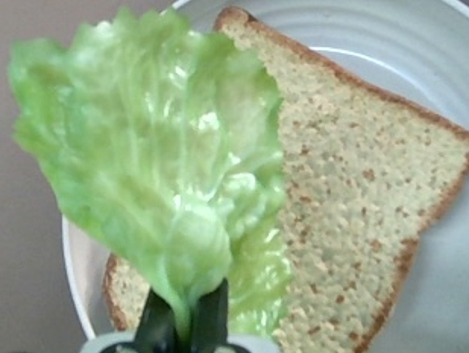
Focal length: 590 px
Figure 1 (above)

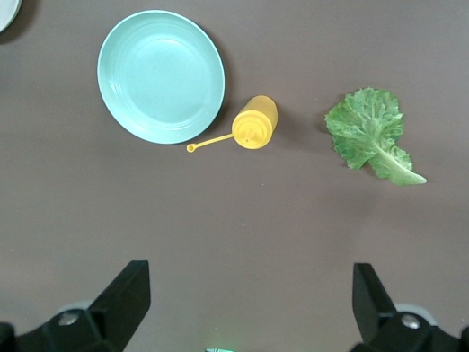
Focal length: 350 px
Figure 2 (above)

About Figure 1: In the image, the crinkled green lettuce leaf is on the left.
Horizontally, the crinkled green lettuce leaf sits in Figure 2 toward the right.
